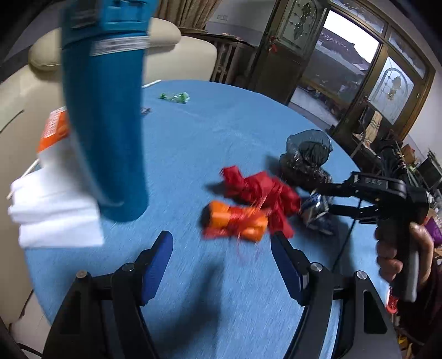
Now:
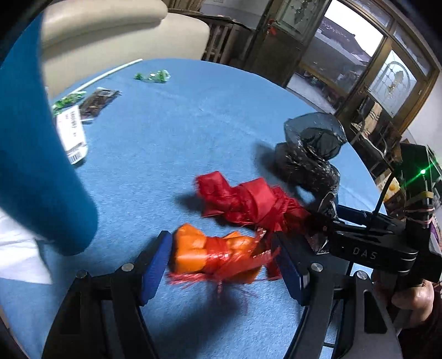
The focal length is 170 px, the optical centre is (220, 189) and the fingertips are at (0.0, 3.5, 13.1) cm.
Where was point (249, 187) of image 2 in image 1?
[256, 176]
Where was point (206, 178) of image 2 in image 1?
[227, 170]
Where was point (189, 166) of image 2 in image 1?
[213, 165]
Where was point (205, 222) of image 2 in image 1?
[227, 201]
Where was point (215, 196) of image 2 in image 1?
[233, 181]
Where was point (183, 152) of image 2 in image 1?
[207, 156]
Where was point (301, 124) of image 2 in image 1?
[299, 139]
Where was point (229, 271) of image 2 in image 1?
[245, 228]
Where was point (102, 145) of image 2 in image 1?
[144, 149]
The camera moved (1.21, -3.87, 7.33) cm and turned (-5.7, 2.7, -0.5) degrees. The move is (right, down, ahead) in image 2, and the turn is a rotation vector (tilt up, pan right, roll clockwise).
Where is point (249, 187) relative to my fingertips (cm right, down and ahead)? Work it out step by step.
Same point in image 1: (256, 176)
Lens distortion: small
Corrected for the turn = (256, 176) rotated by (5.7, -2.7, 0.5) degrees = (248, 159)
Parallax in y = 159 - 187 = -28 px
Pixels from centre = 159 - 189 = -30 px
Depth = (focal length * move down - pixels from centre * move ahead) / parallax = (170 * (-3.87) - (-30) * 7.33) / (-28) = (-657.9 - (-219.9)) / (-28) = -438 / (-28) = 15.6 cm
Right of the camera = (x - centre x) * depth / focal length = (249 - 220) * 15.6 / 170 = 2.7 cm
Down from the camera = (y - centre y) * depth / focal length = (187 - 189) * 15.6 / 170 = -0.2 cm
Offset = (right, down, depth) - fingertips = (2.7, -0.2, 15.6) - (0.0, 3.5, 13.1) = (2.7, -3.7, 2.5) cm
Between the fingers? no
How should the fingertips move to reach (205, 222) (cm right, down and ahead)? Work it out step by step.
Same point in image 1: (227, 201)
Lens distortion: small
Corrected for the turn = (227, 201) rotated by (5.7, -2.7, 0.5) degrees = (219, 184)
Parallax in y = 184 - 222 = -38 px
Pixels from centre = 184 - 189 = -5 px
Depth = (focal length * move down - pixels from centre * move ahead) / parallax = (170 * (-3.87) - (-5) * 7.33) / (-38) = (-657.9 - (-36.65)) / (-38) = -621.25 / (-38) = 16.3 cm
Right of the camera = (x - centre x) * depth / focal length = (205 - 220) * 16.3 / 170 = -1.4 cm
Down from the camera = (y - centre y) * depth / focal length = (222 - 189) * 16.3 / 170 = 3.2 cm
Offset = (right, down, depth) - fingertips = (-1.4, 3.2, 16.3) - (0.0, 3.5, 13.1) = (-1.4, -0.3, 3.2) cm
Between the fingers? no
